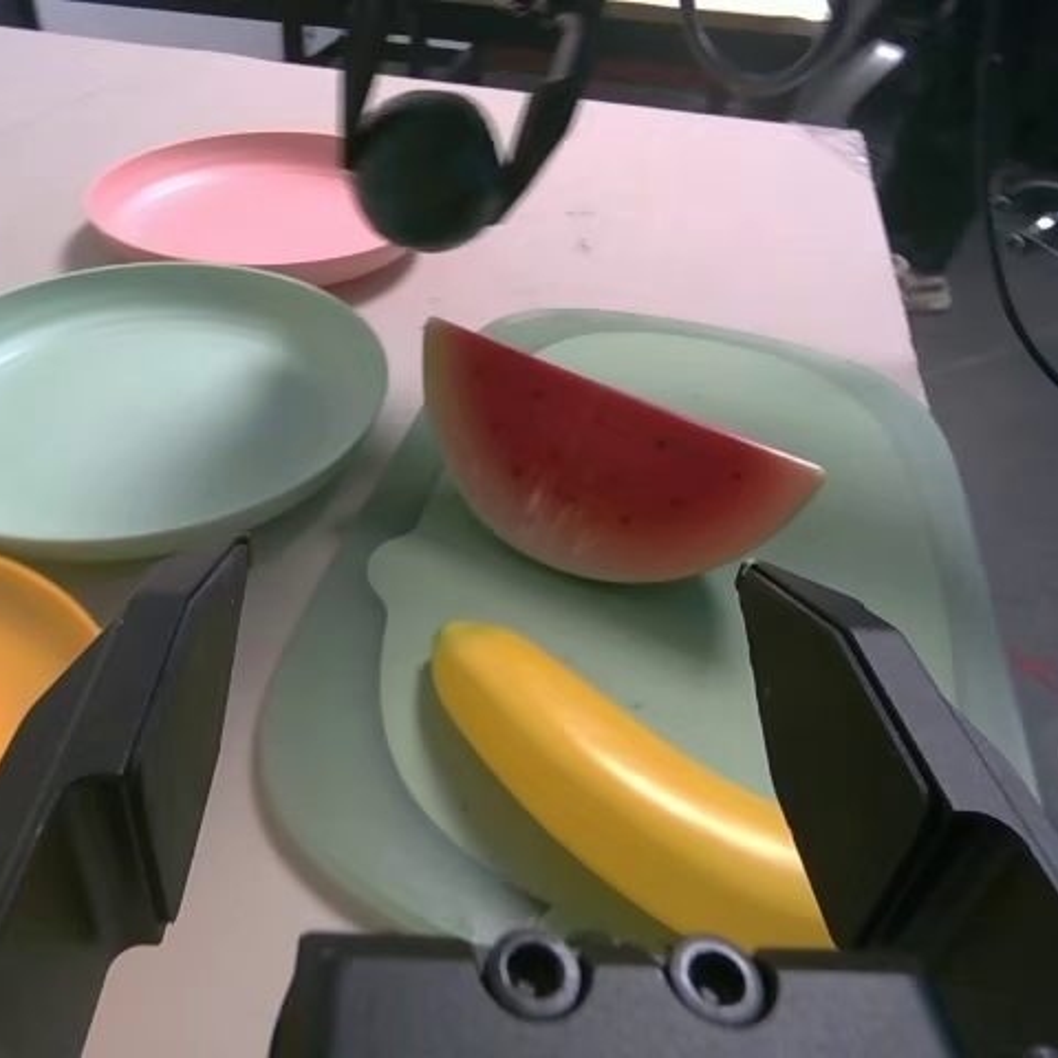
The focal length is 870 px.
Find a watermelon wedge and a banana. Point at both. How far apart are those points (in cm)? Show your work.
Watermelon wedge: at (602, 483), depth ≈ 27.6 cm
Banana: at (699, 849), depth ≈ 18.8 cm
Difference across the image ≈ 8.5 cm
Depth difference = 27.6 - 18.8 = 8.8 cm
Distance = √(difference across the image² + depth difference²) = √(8.5² + 8.8²) = 12.2 cm
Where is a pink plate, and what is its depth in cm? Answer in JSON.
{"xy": [258, 199], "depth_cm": 53.2}
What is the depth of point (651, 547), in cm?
27.5
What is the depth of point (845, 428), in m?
0.37
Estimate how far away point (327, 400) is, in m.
0.36
